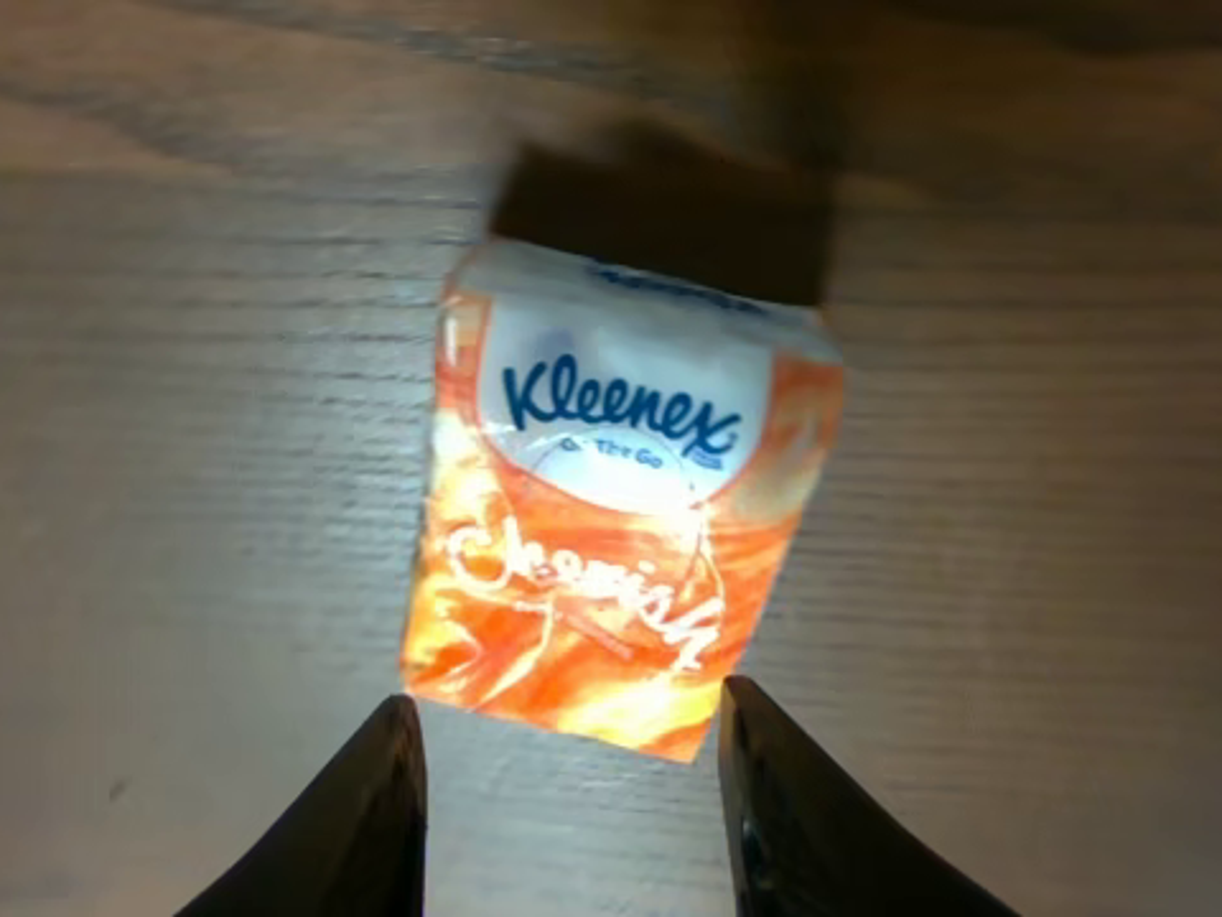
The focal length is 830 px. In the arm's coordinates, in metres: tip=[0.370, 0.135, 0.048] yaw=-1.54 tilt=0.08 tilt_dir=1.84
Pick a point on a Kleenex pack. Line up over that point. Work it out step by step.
Kleenex pack: pixel (619, 497)
Where the gripper would land: (565, 617)
Error right in the image: about 0.007 m
Error up in the image: about 0.020 m
Image right, in the arm's axes = (cos(yaw), sin(yaw)) = (cos(-1.54), sin(-1.54)) = (0.031, -1.000)
Image up, in the arm's axes = (-sin(yaw), cos(yaw)) = (1.000, 0.031)
Move = error right * image right + error up * image up = 0.007 * (0.031, -1.000) + 0.020 * (1.000, 0.031) = (0.020, -0.006) m
Goal = tip + move = (0.370, 0.135) + (0.020, -0.006) = (0.390, 0.129) m
Length of the move = sqrt(0.020^2 + (-0.006)^2) = 0.021 m
Lined up before the move (within 0.02 m)? 0.021 >= 0.02, so no
